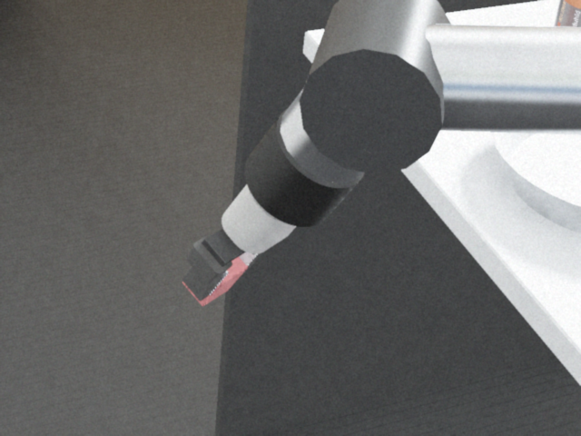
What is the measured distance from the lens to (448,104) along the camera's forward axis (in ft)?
2.452

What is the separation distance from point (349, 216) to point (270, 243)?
37.65 inches

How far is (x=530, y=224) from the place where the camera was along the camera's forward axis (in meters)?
1.176

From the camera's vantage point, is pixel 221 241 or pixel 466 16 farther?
pixel 466 16

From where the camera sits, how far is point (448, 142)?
4.192 feet

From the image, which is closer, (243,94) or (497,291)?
(243,94)

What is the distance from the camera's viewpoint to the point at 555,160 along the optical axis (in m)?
1.261

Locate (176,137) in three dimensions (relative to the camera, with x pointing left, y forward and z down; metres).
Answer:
(0.243, 2.688, -0.171)

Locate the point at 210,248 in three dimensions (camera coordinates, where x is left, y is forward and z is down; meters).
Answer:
(0.055, 0.865, 0.021)

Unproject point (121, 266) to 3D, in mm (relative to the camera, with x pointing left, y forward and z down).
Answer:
(312, 2328, 90)

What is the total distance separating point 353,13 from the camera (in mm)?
764

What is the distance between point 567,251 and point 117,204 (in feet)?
4.782

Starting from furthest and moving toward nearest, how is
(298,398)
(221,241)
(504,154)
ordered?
(298,398) → (504,154) → (221,241)

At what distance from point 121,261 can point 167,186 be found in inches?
10.08

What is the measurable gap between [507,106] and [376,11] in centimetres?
9.7

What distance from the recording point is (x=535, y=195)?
116.6 cm

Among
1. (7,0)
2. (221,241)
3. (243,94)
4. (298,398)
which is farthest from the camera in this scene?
(7,0)

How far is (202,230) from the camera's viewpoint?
7.998 feet

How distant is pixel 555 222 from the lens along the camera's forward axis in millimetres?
1179

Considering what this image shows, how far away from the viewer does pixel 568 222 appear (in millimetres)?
1163

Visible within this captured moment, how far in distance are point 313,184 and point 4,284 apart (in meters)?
1.550

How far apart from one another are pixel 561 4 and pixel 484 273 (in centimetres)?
73.7
